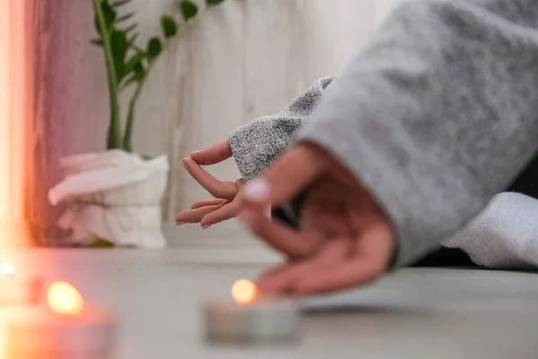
Query: The white fabric cloth at pixel (112, 198): how wide? Reply in plain English.
Result: The real width of the white fabric cloth at pixel (112, 198) is roughly 14.1cm.
Query: Actual length of the blurred candle at pixel (251, 318), please. Reply in plain English.
Result: At its longest, the blurred candle at pixel (251, 318) measures roughly 3.9cm.
Query: Determine the distance from the blurred candle at pixel (251, 318) to the white fabric cloth at pixel (112, 198). Reply in plain English.
Result: The blurred candle at pixel (251, 318) and the white fabric cloth at pixel (112, 198) sit about 100.1cm from each other.
